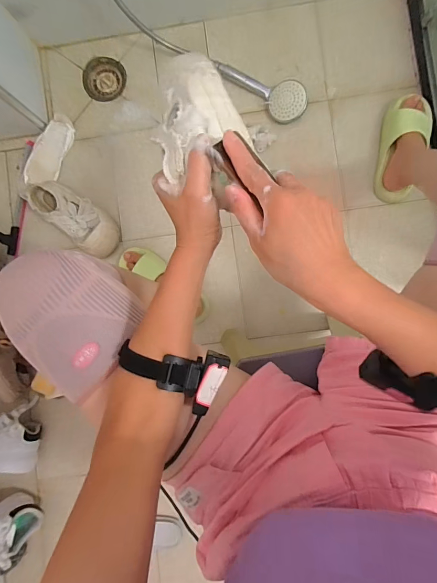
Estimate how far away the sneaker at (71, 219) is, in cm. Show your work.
Edge pixels: (29, 185), (112, 254)
Real size across the view ≈ 28.0 cm
Size in the image = √((112 − 29)² + (254 − 185)²) = 108 px
Focal length ≈ 330 px
Distance from the camera = focal length × real size / size in the image = 330 × 28.0 / 108 = 85.6 cm
